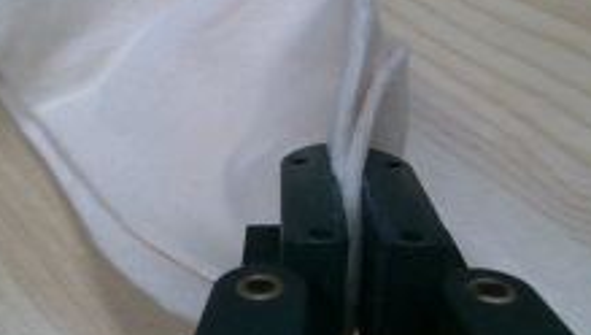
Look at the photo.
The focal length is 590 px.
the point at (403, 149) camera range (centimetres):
14.1
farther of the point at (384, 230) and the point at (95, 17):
point at (95, 17)
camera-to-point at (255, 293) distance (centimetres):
6.9
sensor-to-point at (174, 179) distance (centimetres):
13.0
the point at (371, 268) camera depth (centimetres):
7.8
